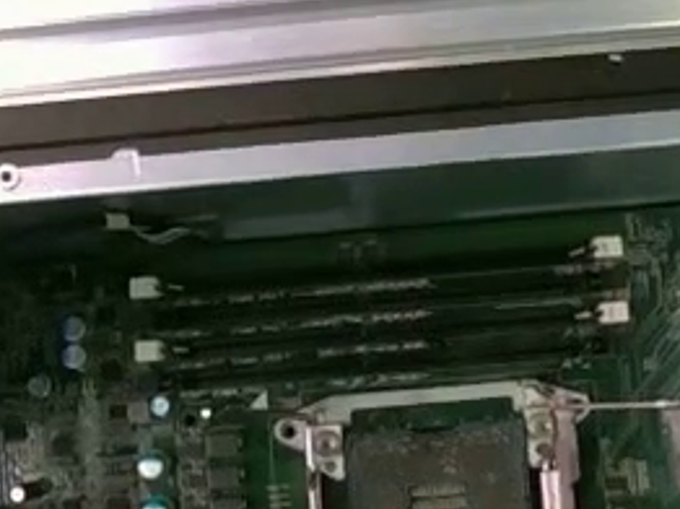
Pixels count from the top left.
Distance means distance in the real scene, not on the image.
measured distance pixel (359,37) to pixel (336,133) - 181 mm
closer to viewer pixel (42,133) vs pixel (359,37) - pixel (42,133)
3D distance between pixel (79,284) and pixel (42,133) - 156 mm
range to pixel (1,284) - 346 mm
closer one (pixel (240,71), pixel (336,133)) - pixel (336,133)
depth reading for pixel (551,219) - 337 mm
